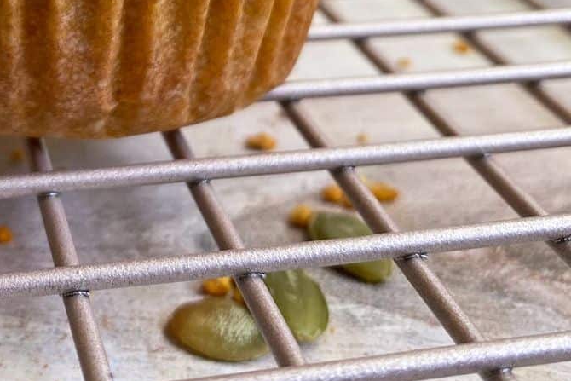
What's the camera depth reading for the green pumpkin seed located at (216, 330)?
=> It's 0.182 m away.
